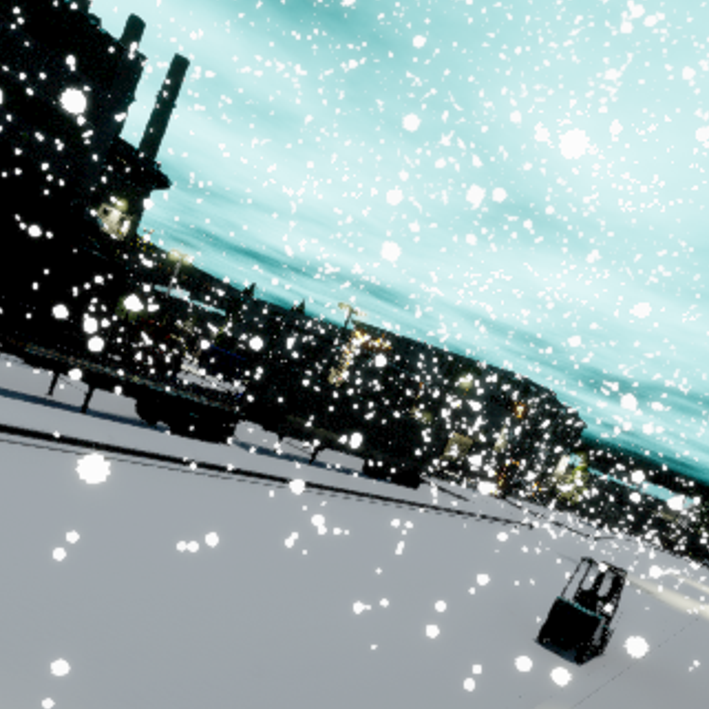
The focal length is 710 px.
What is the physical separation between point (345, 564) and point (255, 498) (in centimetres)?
429

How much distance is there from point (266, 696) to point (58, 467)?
26.7ft

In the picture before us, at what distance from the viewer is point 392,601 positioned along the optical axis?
14294 millimetres

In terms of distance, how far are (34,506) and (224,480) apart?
9.26 m

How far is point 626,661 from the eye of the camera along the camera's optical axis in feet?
54.4

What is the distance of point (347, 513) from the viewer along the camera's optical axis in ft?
76.0

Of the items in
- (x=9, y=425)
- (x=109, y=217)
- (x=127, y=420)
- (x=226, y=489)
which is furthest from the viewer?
(x=109, y=217)

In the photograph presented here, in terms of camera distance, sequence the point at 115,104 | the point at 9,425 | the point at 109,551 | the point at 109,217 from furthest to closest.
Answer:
the point at 109,217
the point at 115,104
the point at 9,425
the point at 109,551

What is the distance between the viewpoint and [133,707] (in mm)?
6303

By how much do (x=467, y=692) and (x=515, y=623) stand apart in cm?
686

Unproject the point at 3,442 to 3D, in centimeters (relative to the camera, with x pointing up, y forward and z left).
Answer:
(-188, 1395, 732)

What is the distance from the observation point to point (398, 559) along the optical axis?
62.2ft

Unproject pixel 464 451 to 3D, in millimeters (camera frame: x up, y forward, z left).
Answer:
(-11088, 77423, -11702)

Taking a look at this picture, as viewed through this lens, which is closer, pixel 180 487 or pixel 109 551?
pixel 109 551

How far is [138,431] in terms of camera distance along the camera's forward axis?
66.9 feet

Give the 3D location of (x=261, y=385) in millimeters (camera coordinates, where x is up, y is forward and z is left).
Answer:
(-1533, 30657, 4142)

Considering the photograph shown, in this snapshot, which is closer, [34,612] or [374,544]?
[34,612]

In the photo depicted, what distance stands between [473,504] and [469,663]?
1324 inches

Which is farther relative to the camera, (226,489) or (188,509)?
(226,489)

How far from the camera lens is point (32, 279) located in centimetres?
3270

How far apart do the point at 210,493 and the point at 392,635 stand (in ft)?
23.0

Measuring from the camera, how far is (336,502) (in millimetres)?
24526

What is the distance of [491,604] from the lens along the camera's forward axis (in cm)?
1825
